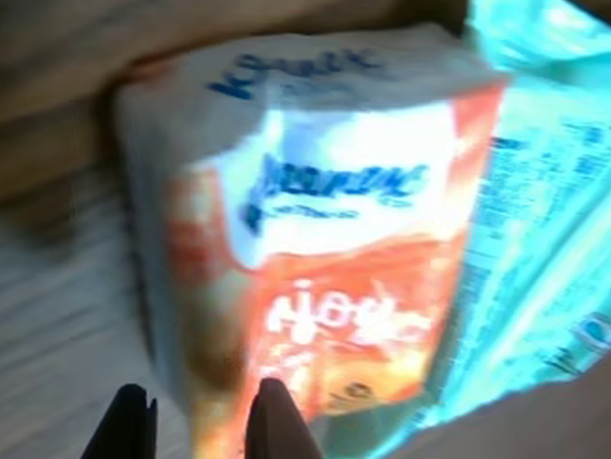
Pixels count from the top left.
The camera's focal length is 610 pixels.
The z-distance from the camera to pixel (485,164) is 10.3 cm.
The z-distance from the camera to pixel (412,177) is 8.7 cm.
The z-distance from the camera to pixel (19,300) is 10.0 cm.
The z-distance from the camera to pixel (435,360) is 13.4 cm.
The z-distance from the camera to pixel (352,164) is 8.1 cm.
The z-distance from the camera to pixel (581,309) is 16.0 cm.
